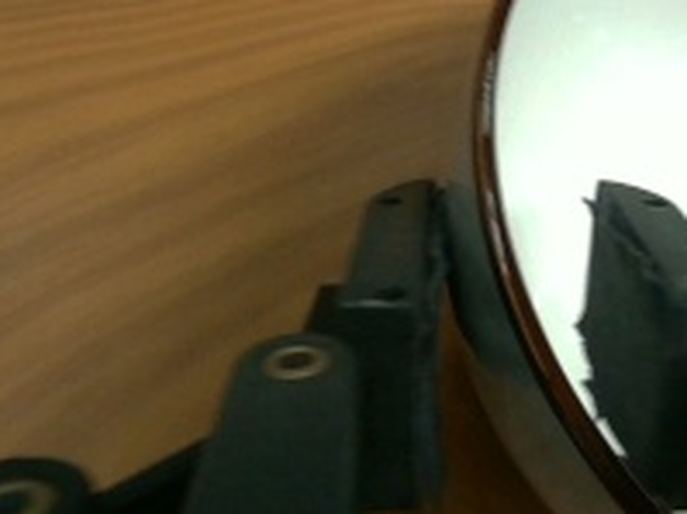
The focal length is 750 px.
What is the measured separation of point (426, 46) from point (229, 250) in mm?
60

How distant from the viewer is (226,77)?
147 millimetres

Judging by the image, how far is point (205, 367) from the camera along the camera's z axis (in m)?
0.129

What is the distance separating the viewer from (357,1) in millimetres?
157

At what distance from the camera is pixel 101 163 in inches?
5.48

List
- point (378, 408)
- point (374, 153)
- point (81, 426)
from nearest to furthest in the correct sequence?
point (378, 408), point (81, 426), point (374, 153)

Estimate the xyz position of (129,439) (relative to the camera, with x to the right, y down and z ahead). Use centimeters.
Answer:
(-3.3, 2.9, 12.4)

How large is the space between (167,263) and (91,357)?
19 mm

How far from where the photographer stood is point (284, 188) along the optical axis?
0.141 meters

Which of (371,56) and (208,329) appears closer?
(208,329)

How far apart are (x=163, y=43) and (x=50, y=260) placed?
0.154ft

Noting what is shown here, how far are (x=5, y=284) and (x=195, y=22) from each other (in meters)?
0.060

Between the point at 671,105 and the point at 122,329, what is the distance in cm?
10.3

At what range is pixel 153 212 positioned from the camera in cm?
13.7

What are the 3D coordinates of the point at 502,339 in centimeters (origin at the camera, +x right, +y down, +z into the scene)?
(1.7, 0.9, 8.0)

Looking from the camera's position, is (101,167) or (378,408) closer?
(378,408)

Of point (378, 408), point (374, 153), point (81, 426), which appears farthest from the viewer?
point (374, 153)

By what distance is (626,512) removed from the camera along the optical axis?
0.067m

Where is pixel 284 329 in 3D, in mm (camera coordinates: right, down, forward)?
(-10, 12, 132)

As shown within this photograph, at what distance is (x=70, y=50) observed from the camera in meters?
0.146

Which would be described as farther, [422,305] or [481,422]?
[481,422]

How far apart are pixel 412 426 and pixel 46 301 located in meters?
0.079

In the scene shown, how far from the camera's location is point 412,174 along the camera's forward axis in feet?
0.475
